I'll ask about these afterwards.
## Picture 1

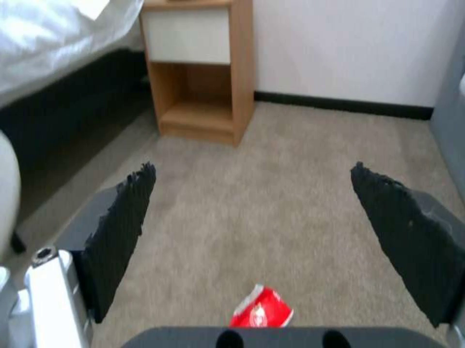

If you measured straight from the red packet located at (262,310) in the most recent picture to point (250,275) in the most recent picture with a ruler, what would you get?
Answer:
0.110 m
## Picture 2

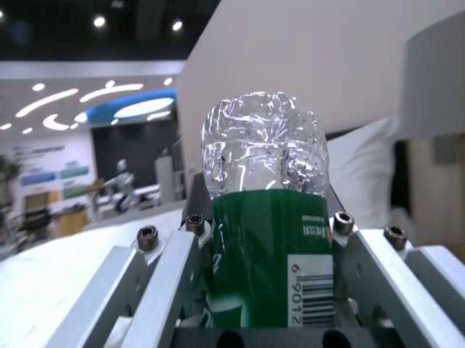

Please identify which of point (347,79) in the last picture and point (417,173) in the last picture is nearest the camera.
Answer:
point (417,173) in the last picture
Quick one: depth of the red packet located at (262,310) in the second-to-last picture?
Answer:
0.526 m
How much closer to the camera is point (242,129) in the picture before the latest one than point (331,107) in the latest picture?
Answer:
0.371 m
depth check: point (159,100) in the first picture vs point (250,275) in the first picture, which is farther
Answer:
point (159,100) in the first picture
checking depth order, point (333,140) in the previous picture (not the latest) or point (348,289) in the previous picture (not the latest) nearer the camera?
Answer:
point (348,289) in the previous picture (not the latest)
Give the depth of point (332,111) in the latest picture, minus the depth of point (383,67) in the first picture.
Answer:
0.403 m
